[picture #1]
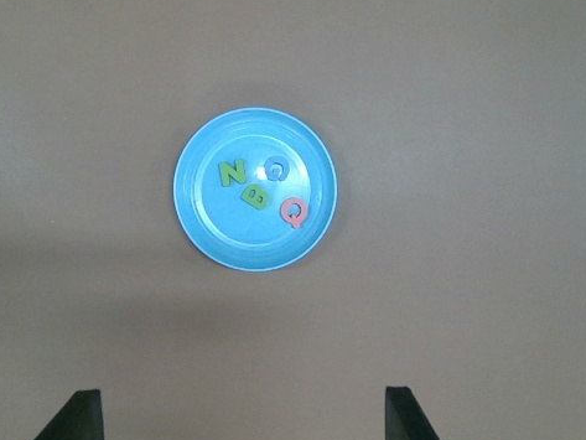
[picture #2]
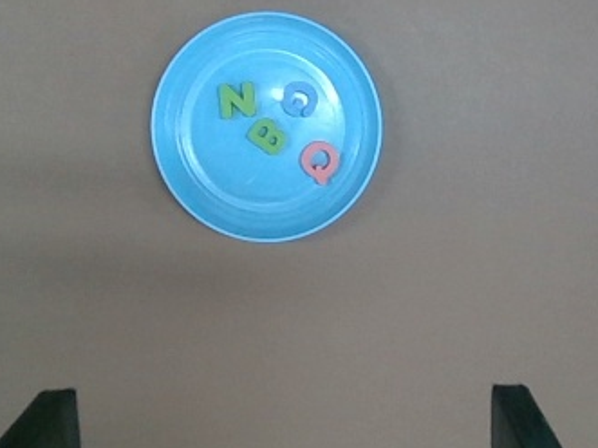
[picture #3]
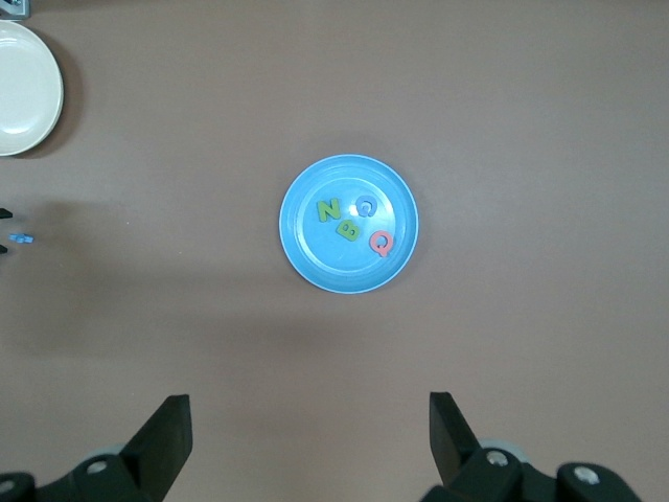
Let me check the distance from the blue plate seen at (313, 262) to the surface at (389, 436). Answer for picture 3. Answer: 289 mm.
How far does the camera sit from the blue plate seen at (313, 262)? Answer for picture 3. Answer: 598 mm.
